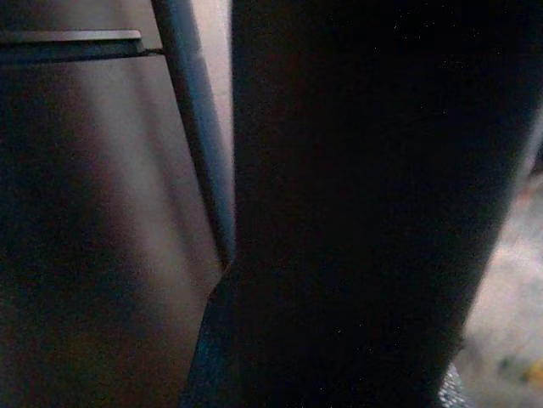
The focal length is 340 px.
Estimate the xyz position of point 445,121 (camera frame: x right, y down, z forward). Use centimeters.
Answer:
(2.6, -1.2, 5.2)

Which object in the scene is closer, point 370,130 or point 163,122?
point 370,130

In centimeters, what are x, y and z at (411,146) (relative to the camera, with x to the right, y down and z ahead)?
(2.2, -0.8, 5.3)

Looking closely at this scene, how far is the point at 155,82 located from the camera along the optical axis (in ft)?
2.29

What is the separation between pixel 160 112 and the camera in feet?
2.36

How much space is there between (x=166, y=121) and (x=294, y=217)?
733mm

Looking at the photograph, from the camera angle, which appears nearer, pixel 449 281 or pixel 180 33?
pixel 449 281

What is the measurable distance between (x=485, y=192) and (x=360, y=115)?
0.078ft

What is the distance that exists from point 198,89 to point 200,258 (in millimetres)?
395

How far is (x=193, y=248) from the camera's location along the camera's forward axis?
2.677 ft

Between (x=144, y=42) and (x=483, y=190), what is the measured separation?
28.66 inches

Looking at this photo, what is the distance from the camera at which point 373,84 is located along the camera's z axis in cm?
5.1

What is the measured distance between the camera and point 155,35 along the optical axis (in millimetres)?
679

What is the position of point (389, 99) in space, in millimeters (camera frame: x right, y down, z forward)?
(18, -15, 52)

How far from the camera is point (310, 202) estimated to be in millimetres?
55

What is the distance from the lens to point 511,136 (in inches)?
2.08

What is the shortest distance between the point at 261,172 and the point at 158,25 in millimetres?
753

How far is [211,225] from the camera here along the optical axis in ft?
2.84

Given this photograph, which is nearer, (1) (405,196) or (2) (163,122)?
(1) (405,196)

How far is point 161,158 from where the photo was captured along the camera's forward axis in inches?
28.92

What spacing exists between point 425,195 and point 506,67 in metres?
0.02
